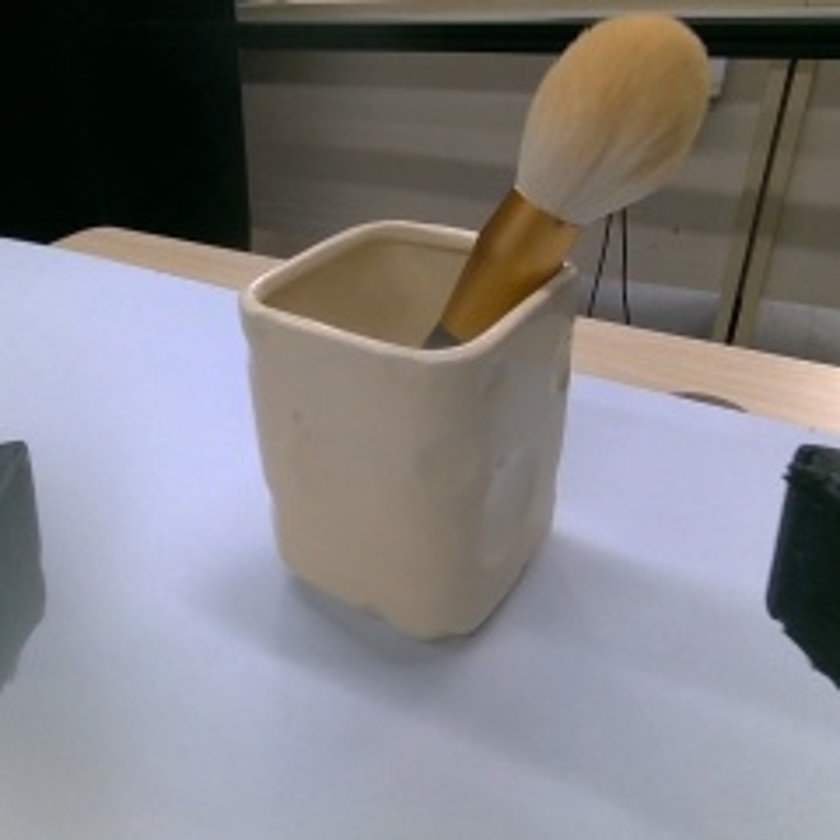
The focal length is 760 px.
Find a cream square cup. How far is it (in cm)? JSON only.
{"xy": [411, 435], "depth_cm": 19.5}
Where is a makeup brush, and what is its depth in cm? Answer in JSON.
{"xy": [617, 113], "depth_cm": 18.4}
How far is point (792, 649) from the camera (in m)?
0.233
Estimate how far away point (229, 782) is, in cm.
21.1
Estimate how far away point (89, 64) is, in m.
1.364
